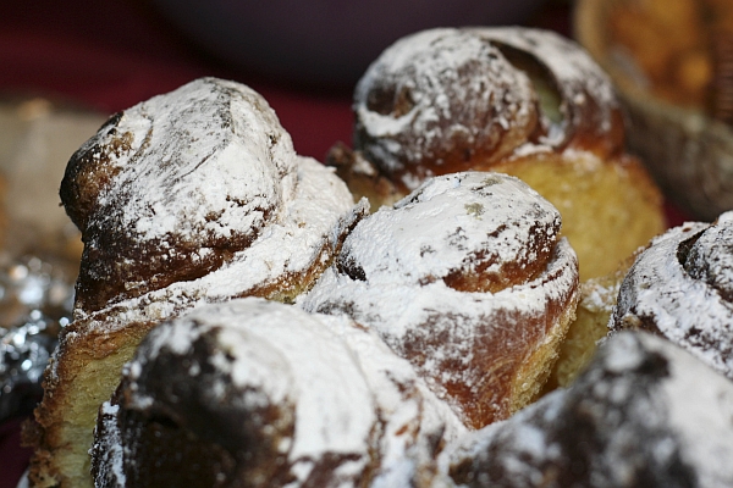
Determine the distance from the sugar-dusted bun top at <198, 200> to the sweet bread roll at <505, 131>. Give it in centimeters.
Around 11.1cm, point to point.

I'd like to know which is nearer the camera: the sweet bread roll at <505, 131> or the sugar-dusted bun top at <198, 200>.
The sugar-dusted bun top is the nearer one.

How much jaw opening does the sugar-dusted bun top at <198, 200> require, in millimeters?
Roughly 64mm.

